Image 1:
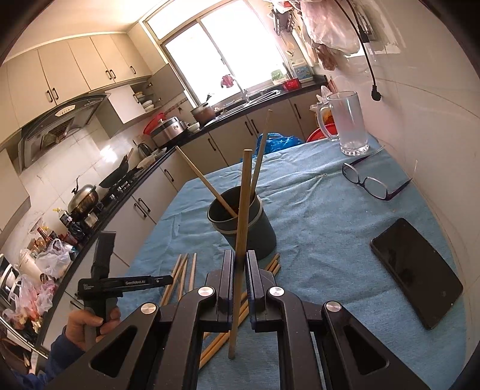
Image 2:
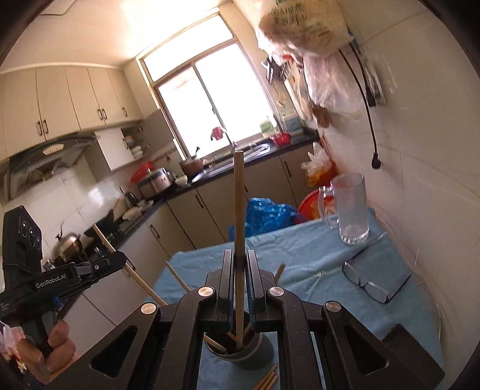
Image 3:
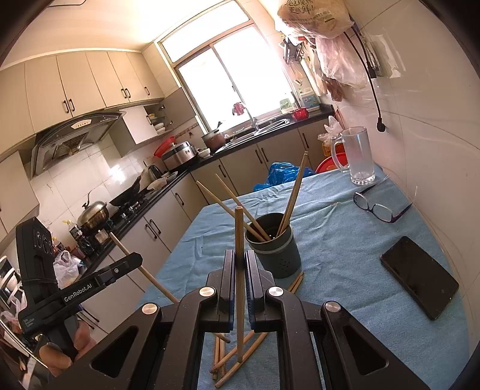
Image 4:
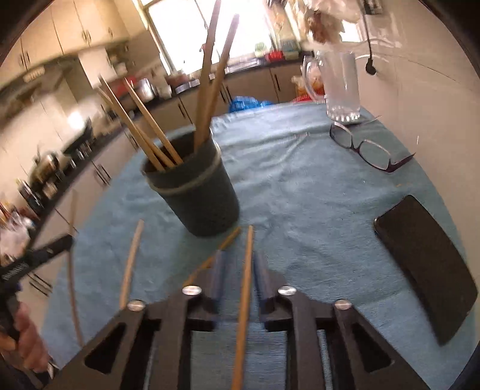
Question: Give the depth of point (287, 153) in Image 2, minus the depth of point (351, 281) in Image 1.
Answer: 1101 millimeters

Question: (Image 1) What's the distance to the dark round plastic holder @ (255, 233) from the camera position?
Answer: 262 millimeters

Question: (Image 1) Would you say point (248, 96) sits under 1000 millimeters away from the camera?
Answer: no

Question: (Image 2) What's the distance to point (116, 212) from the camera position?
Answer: 1572 millimeters

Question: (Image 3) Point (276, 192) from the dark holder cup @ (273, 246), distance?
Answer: 366 millimeters

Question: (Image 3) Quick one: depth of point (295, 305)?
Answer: 66 millimeters

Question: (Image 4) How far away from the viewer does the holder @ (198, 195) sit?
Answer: 168 millimeters

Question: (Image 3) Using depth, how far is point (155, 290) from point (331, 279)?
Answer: 436 millimeters

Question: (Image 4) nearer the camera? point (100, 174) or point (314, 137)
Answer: point (314, 137)

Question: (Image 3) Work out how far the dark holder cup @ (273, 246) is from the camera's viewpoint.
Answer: 281 millimeters

